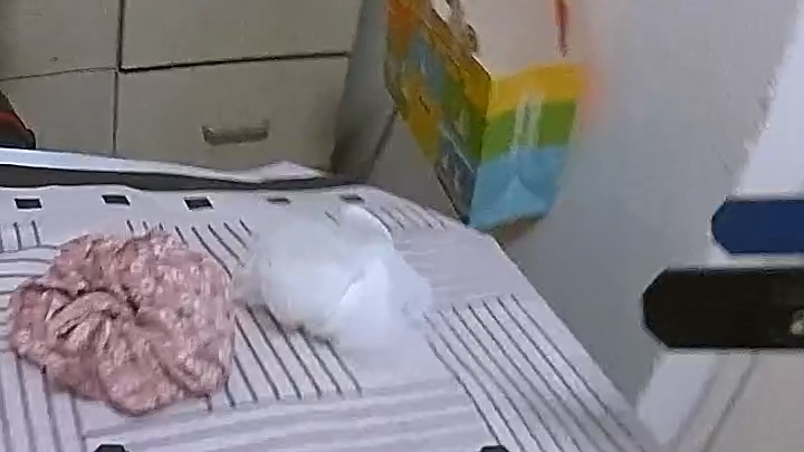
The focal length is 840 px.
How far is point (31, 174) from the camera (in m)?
0.513
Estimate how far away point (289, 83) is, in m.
1.166
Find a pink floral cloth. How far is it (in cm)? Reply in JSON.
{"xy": [127, 321], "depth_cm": 34.6}
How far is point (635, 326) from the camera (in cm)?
74.8
